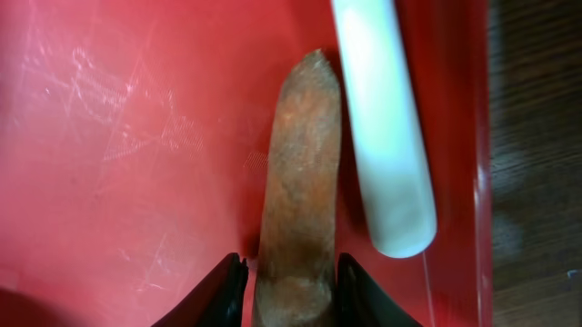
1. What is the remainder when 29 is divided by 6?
The remainder is 5, because 6 times 4 is 24.
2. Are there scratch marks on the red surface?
Yes, there are pale scratches on the red surface.
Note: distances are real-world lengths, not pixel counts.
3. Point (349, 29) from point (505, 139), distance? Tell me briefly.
Looks like 67 mm.
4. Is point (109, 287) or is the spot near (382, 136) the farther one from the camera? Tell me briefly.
Point (109, 287) is deeper.
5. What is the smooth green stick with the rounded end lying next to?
The smooth stick is white, not green; it's beside a brownish stick.
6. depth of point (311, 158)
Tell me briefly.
Close to 77 mm.
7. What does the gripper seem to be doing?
Picking up or placing a stick-like object.
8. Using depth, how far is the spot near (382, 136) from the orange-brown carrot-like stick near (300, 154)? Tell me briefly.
That's roughly 22 mm.
